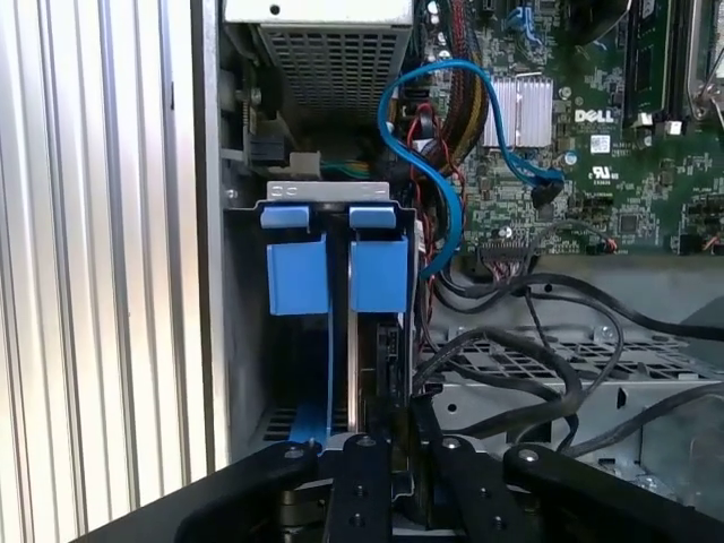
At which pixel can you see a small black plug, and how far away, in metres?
(384,355), 0.172 metres

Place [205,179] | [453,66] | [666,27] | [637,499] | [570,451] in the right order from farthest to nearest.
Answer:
[666,27] → [570,451] → [453,66] → [205,179] → [637,499]

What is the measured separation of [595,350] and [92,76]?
383mm

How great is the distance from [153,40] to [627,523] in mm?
355

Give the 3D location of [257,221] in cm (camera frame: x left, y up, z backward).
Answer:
(4.0, 2.2, -17.2)

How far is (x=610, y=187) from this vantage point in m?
0.300

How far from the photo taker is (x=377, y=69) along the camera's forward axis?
18.5 cm

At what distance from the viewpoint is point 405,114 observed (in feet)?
0.892

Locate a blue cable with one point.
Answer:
(453,207)

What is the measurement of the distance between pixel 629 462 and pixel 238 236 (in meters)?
0.228

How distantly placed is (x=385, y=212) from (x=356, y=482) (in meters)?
0.096

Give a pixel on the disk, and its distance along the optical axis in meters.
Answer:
(379, 277), 0.164 meters

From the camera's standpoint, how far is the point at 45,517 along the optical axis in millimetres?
322

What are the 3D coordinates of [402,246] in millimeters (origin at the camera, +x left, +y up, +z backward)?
(-15, 11, -163)

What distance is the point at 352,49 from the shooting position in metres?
0.164

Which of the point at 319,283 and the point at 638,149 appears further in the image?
the point at 638,149

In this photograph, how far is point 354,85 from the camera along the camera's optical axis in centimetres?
20.5

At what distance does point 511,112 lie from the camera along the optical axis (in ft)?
0.936

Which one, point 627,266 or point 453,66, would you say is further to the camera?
point 627,266

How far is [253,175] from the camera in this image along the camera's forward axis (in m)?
0.175
